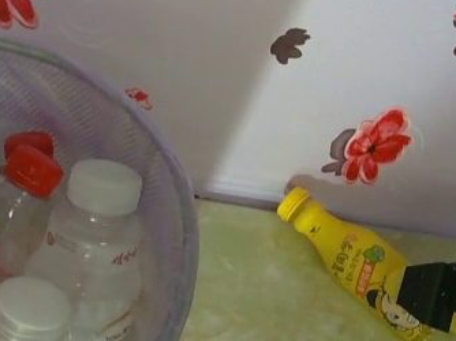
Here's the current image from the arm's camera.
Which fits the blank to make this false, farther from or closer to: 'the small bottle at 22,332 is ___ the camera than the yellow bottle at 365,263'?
farther from
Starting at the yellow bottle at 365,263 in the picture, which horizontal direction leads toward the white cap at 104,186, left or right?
left
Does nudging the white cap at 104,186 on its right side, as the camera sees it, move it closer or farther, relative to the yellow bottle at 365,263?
farther
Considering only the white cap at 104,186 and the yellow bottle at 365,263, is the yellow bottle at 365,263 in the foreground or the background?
the background
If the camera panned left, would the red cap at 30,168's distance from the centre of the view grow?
no
